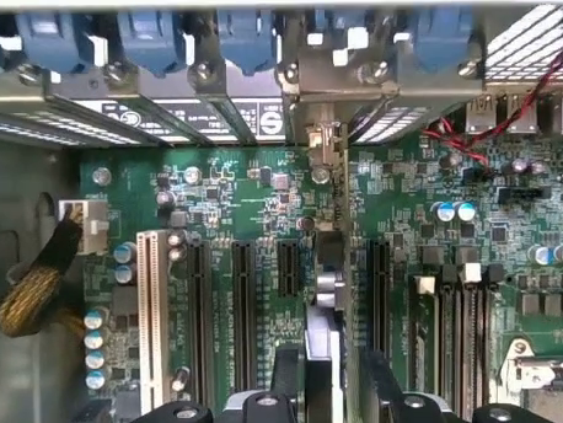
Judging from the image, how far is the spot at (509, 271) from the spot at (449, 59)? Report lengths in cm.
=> 15.1 centimeters
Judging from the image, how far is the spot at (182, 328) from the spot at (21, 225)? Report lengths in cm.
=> 8.2 centimeters
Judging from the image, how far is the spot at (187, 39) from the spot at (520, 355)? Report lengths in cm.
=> 20.4 centimeters
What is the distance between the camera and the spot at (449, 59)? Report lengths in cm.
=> 10.2 centimeters
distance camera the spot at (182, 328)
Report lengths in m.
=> 0.224 meters
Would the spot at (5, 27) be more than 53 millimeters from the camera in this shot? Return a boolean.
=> True
